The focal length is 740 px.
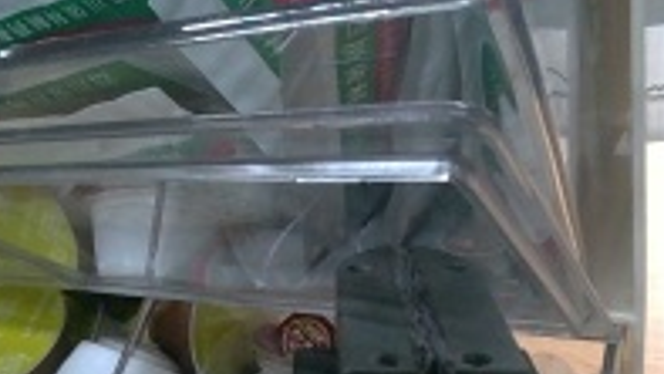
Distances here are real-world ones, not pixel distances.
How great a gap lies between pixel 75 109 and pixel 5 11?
0.097ft

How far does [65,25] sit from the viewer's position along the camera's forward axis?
141mm

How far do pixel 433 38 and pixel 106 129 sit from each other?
57 millimetres

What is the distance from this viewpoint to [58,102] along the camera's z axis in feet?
0.411

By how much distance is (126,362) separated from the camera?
21.4 centimetres

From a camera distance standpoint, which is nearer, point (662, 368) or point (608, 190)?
point (608, 190)

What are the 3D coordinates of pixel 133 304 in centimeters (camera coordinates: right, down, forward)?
(-6.6, 4.0, 24.2)

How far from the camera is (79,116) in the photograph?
12.7 cm

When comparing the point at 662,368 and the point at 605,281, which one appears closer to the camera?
the point at 605,281

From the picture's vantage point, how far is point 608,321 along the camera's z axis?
0.129 meters

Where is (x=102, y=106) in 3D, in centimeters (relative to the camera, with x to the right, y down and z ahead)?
(-3.8, -1.3, 12.3)

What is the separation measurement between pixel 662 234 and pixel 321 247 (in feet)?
0.912

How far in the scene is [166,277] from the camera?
19.0 centimetres

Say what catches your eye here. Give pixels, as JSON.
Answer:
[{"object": "organiser", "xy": [503, 129]}]

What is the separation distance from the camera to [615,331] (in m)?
0.128

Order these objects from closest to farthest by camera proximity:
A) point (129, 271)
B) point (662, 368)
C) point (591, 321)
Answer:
point (591, 321), point (129, 271), point (662, 368)

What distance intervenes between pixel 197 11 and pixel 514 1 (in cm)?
5.5

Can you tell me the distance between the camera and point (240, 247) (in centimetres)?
16.8
